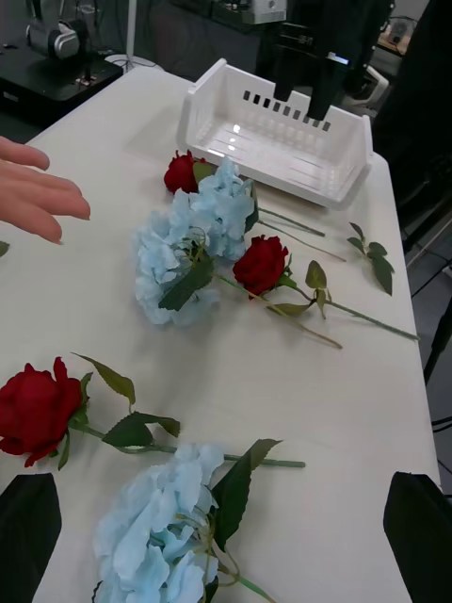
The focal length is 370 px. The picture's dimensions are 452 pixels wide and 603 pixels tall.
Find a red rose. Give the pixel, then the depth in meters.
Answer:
[34,410], 0.306 meters

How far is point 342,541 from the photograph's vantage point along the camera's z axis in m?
0.363

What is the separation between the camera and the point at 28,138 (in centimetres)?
188.9

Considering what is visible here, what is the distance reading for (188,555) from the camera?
0.266 metres

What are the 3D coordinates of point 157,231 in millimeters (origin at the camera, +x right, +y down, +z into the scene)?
(-83, -88, 463)

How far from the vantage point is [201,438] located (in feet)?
1.286

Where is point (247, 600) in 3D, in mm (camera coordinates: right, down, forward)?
(20, 257, 314)

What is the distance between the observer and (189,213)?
478 millimetres

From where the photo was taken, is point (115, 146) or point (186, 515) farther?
point (115, 146)

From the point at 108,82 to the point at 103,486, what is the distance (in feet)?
7.953

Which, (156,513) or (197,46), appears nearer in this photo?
(156,513)

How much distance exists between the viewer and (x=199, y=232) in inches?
19.08

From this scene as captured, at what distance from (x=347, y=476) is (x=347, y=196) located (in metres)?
0.501

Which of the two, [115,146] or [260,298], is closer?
[260,298]

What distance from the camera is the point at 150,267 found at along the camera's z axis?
17.02 inches

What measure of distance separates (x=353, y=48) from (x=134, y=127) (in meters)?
0.501

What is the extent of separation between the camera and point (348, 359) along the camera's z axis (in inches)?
20.20

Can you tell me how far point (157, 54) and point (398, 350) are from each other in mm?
3456
